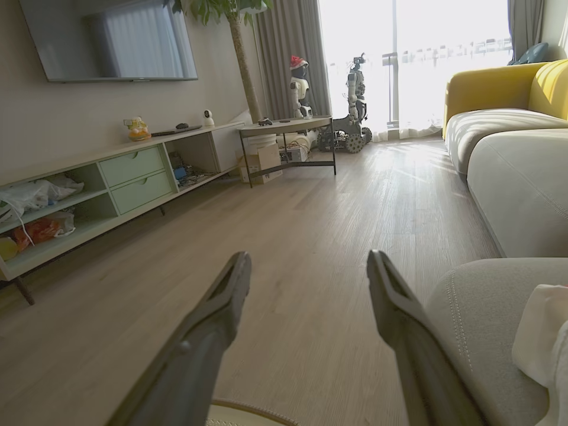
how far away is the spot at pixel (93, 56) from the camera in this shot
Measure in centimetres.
about 173.5 cm
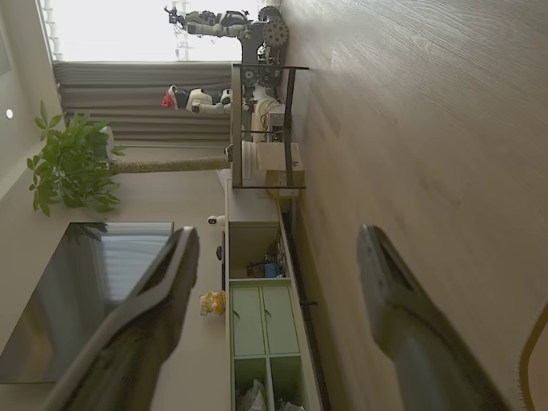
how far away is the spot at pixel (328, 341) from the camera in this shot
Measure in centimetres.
about 206.3 cm
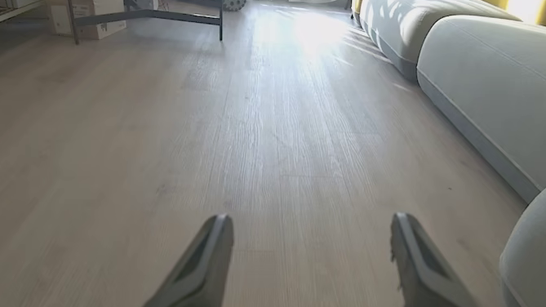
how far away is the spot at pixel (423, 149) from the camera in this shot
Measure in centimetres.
about 121.2 cm
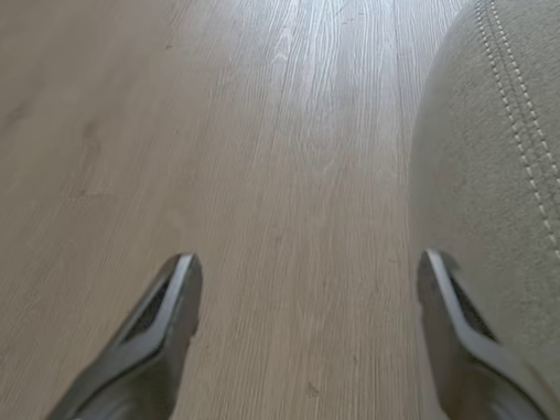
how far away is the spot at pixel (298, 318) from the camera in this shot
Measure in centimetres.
about 53.4 cm
